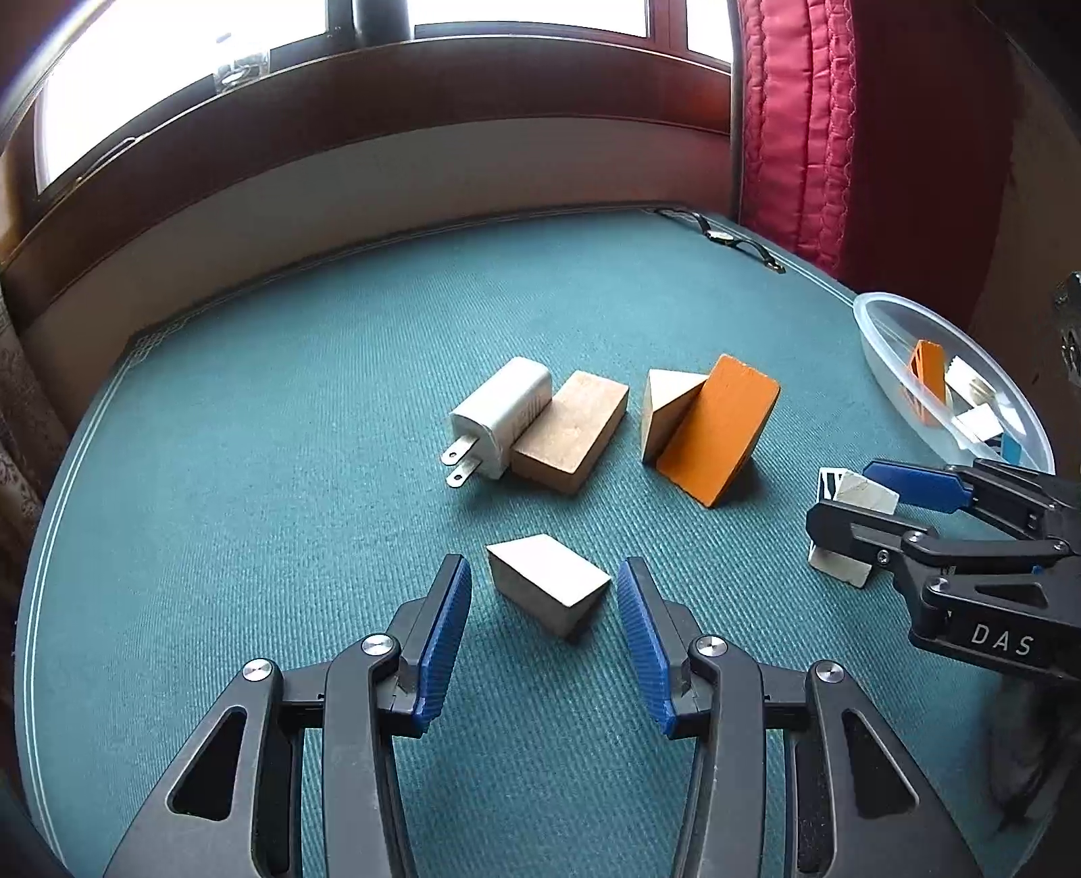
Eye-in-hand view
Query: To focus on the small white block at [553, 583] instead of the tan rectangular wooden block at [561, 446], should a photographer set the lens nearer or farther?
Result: nearer
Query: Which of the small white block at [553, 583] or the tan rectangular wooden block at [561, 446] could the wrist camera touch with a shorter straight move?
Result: the small white block
